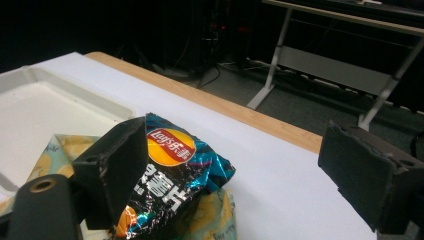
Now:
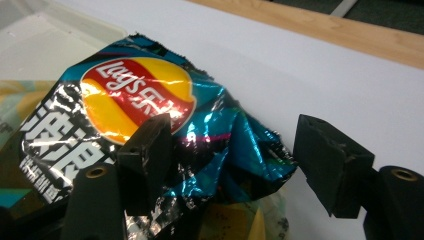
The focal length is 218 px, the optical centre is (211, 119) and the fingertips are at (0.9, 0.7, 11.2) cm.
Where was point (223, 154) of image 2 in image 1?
[208, 170]
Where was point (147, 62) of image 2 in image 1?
[174, 132]
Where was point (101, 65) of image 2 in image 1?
[152, 132]
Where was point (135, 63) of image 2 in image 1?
[167, 132]
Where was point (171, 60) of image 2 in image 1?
[179, 130]
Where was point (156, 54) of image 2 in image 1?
[168, 125]
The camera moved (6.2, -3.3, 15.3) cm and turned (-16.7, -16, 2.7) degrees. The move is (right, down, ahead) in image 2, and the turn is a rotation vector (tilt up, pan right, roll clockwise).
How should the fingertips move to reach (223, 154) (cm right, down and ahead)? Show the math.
In image 1: (208, 170)
Lens distortion: small
Without the rotation = (208, 170) rotated by (16.7, 16, -2.7) degrees = (271, 104)
Disparity in y = 104 - 154 = -50 px
Pixels from centre = 104 - 119 = -15 px
Depth = (focal length * move down - pixels from centre * move ahead) / disparity = (218 * (-3.3) - (-15) * 15.3) / (-50) = (-719.4 - (-229.5)) / (-50) = -489.9 / (-50) = 9.8 cm
Right of the camera = (x - centre x) * depth / focal length = (223 - 211) * 9.8 / 218 = 0.5 cm
Down from the camera = (y - centre y) * depth / focal length = (154 - 119) * 9.8 / 218 = 1.6 cm
From the fingertips = (right, down, depth) - fingertips = (0.5, 1.6, 9.8) - (0.9, 0.7, 11.2) = (-0.4, 0.9, -1.4) cm
Between the fingers? yes
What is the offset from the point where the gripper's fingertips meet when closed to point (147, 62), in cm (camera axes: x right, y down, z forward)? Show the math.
In image 1: (174, 132)
Lens distortion: small
Without the rotation = (174, 132) rotated by (16.7, 16, -2.7) degrees = (235, 68)
Disparity in x = 235 - 147 = 88 px
Pixels from centre = 235 - 211 = 24 px
Depth = (focal length * move right - pixels from centre * move ahead) / disparity = (218 * 6.2 - 24 * 15.3) / 88 = (1351.6 - 367.2) / 88 = 984.4 / 88 = 11.2 cm
Right of the camera = (x - centre x) * depth / focal length = (147 - 211) * 11.2 / 218 = -3.3 cm
Down from the camera = (y - centre y) * depth / focal length = (62 - 119) * 11.2 / 218 = -2.9 cm
From the fingertips = (right, down, depth) - fingertips = (-3.3, -2.9, 11.2) - (0.9, 0.7, 11.2) = (-4.2, -3.6, 0.0) cm
Between the fingers? no
